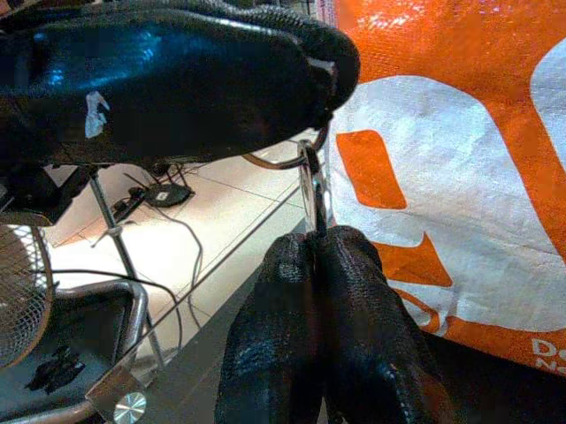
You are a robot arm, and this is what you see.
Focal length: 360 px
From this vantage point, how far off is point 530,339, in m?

0.230 meters

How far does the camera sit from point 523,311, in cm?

21.9 centimeters

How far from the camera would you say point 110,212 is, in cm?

62.5 centimeters

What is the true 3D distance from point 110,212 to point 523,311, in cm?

61.0 centimeters

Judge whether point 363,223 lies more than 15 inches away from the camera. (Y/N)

N

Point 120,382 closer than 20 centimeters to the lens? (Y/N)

N

